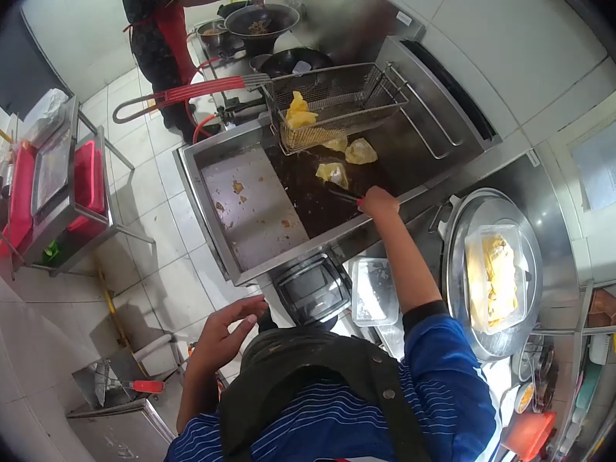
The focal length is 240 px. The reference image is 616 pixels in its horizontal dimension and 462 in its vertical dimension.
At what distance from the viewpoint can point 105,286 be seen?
1174mm

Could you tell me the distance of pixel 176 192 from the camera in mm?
1461

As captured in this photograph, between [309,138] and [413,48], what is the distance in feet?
1.334

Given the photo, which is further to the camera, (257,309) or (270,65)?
(270,65)

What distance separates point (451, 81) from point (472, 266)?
472mm

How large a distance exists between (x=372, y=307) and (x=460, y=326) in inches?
22.61

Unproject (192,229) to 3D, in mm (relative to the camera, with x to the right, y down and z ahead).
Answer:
(-756, -13, 1423)

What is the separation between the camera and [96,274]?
1.140 m

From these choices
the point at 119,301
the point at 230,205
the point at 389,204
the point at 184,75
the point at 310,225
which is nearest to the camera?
the point at 389,204

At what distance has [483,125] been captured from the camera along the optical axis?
0.417m

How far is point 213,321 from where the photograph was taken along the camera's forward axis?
28.3 cm

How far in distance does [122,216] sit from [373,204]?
6.042ft

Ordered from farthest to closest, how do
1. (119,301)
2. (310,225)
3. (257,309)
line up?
(119,301), (310,225), (257,309)

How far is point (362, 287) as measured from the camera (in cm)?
84.9

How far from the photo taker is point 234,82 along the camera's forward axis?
0.315m

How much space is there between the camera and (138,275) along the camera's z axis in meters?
1.313

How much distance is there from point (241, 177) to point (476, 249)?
640 millimetres

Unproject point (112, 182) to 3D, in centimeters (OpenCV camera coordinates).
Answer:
(-159.6, -40.5, 141.0)

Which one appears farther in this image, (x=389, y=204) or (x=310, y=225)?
(x=310, y=225)

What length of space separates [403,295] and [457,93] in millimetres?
511

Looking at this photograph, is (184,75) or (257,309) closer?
(257,309)

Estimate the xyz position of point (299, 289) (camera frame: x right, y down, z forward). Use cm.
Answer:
(-3.2, 23.6, 93.6)

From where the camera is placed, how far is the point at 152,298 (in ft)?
4.256
